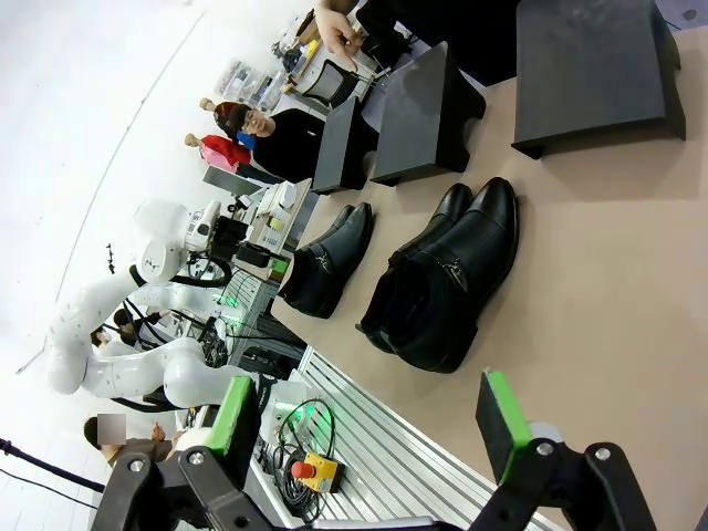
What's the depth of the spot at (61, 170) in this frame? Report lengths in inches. 159.4 in
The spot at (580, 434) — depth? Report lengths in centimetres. 30.7 cm
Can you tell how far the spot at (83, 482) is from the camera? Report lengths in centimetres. 47.2 cm
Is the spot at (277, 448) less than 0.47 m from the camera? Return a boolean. False
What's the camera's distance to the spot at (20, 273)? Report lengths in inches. 155.6 in
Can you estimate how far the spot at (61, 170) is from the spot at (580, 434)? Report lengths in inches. 222.4 in
